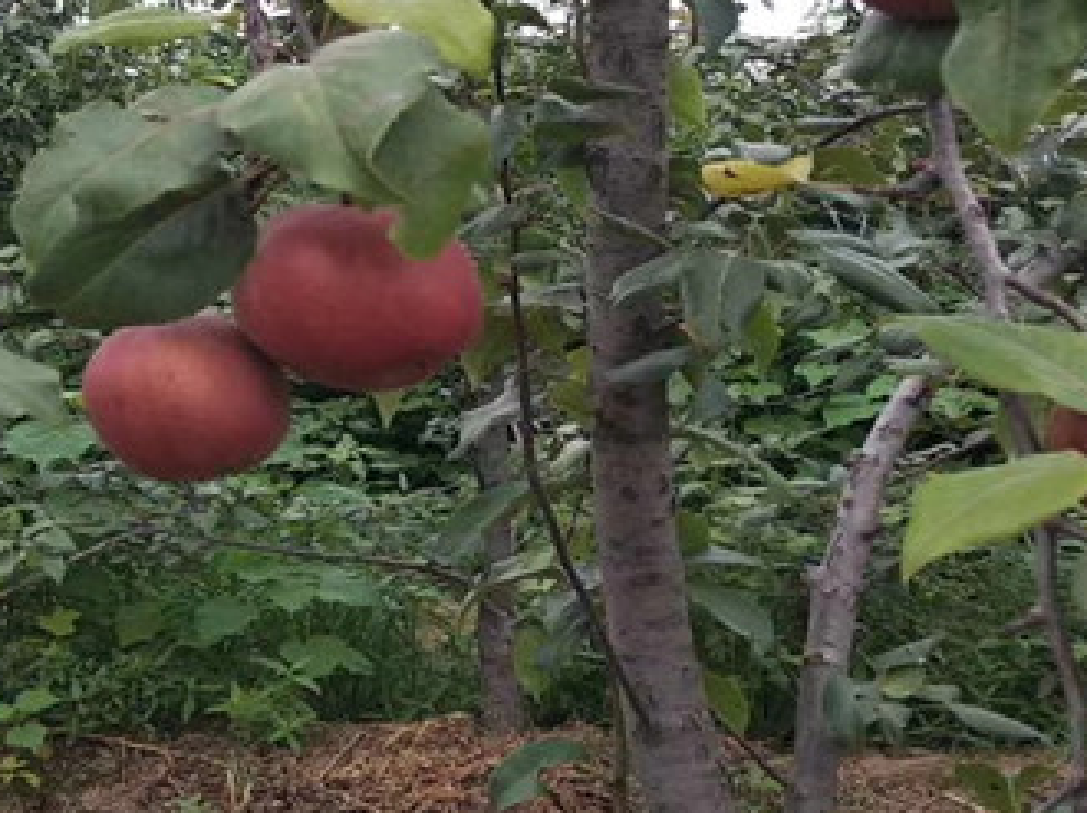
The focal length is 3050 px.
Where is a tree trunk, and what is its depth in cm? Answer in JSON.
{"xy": [653, 554], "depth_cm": 144.3}
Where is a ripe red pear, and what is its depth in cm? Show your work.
Location: (357, 301)
Edges: (242, 278), (479, 324)
Size in pixels = sqrt((479 - 242)**2 + (324 - 278)**2) = 241 px
Actual size ~ 8.3 cm
Depth = focal length * actual size / size in pixels = 3050 * 8.3 / 241 = 105.0 cm
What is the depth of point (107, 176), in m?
0.921
